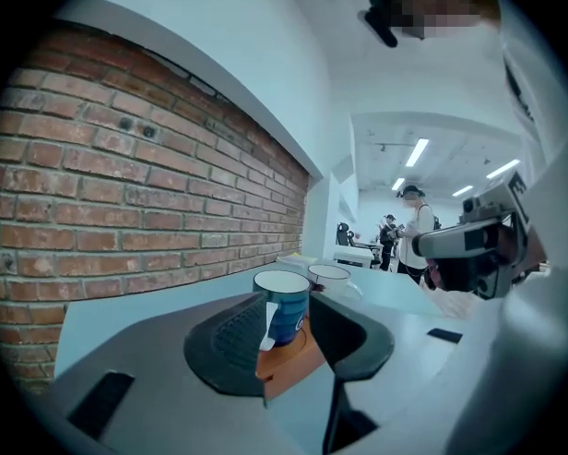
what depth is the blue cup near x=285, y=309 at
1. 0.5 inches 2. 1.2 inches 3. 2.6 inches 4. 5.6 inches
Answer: 4.
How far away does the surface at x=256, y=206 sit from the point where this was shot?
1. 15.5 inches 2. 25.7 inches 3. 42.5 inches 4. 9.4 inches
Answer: 2.
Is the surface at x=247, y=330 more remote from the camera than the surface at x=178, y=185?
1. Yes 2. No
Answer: 2.
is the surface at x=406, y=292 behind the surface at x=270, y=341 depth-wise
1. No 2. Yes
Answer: 2.
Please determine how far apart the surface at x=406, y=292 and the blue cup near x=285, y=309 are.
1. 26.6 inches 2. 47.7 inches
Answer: 1.
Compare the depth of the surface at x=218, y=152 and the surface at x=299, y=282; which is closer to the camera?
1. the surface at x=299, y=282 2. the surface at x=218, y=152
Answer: 1.
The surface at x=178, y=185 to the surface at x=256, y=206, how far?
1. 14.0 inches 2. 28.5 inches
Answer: 1.
